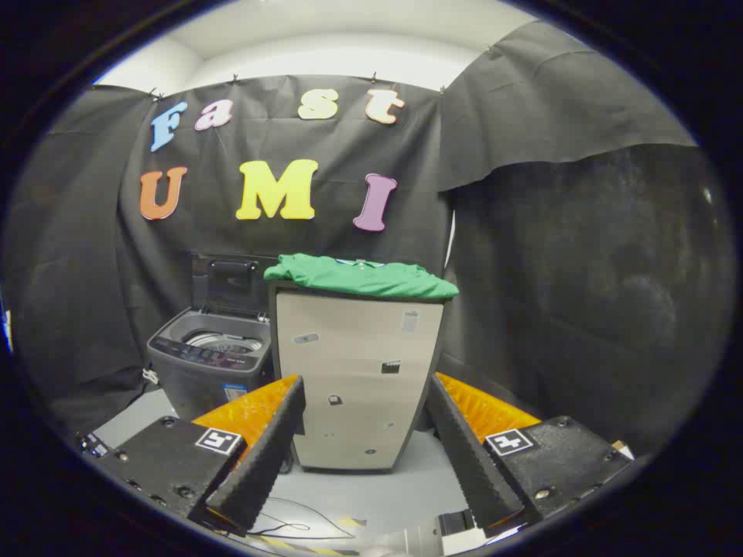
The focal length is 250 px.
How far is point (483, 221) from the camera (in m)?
0.81
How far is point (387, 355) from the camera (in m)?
0.52
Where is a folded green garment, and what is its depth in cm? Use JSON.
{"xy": [361, 277], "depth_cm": 54.7}
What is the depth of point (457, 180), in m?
0.85
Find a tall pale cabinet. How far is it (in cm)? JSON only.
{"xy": [357, 379], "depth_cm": 53.1}
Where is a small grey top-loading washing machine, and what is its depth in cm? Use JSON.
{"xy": [210, 367], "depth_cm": 47.3}
